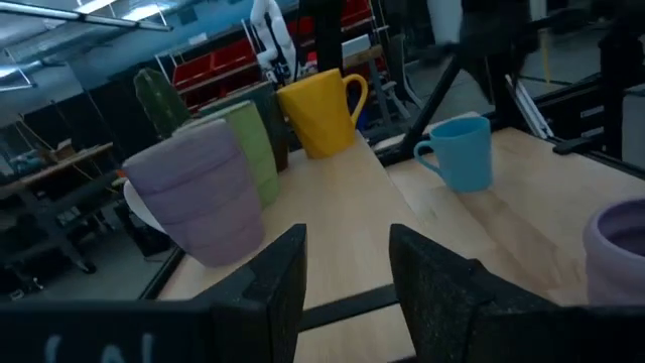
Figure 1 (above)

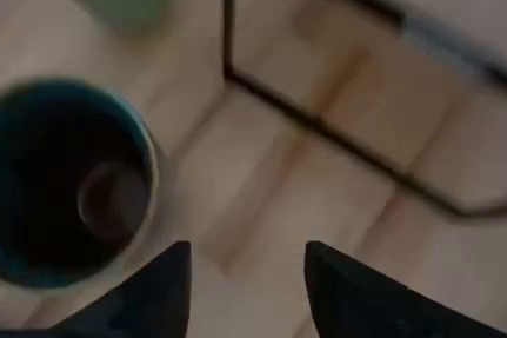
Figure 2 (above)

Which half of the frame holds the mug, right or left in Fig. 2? left
